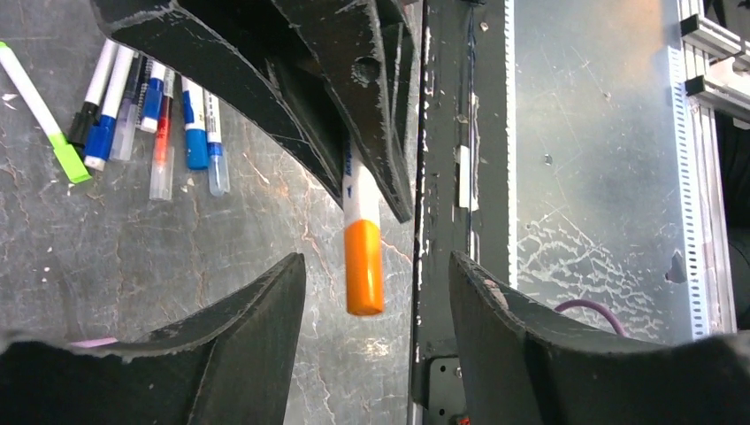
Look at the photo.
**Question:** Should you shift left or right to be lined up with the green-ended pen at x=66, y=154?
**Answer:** Left.

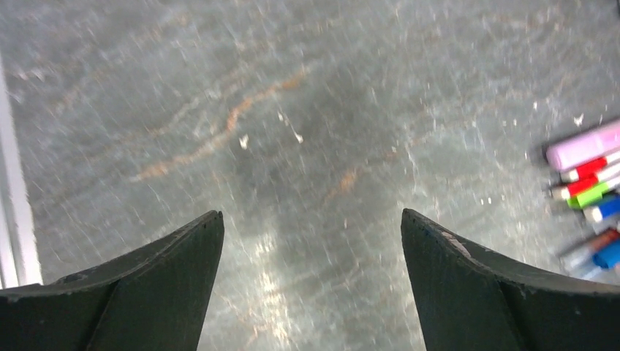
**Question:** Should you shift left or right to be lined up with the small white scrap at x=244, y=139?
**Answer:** Left.

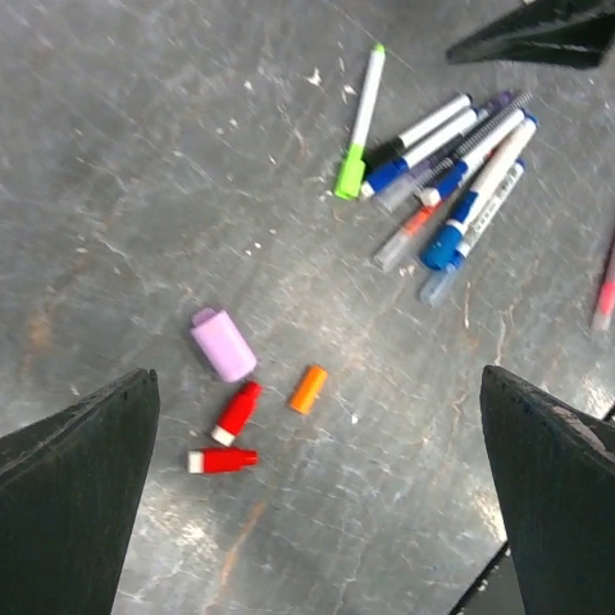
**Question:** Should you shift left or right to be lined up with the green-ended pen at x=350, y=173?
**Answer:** Right.

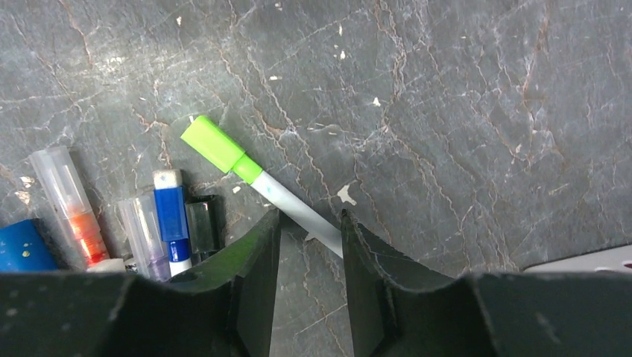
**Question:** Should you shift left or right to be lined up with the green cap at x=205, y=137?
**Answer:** Left.

